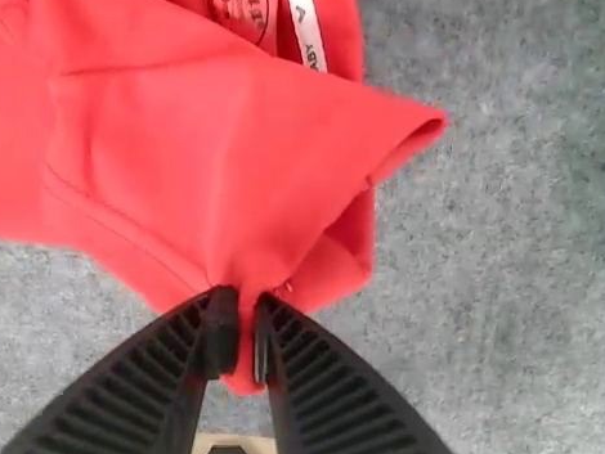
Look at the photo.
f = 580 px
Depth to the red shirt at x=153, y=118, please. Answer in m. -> 0.173
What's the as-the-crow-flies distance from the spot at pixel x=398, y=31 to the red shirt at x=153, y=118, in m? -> 0.088
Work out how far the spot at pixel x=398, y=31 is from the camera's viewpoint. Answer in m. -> 0.197
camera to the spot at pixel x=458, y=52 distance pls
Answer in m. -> 0.200
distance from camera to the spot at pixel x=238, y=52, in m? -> 0.163
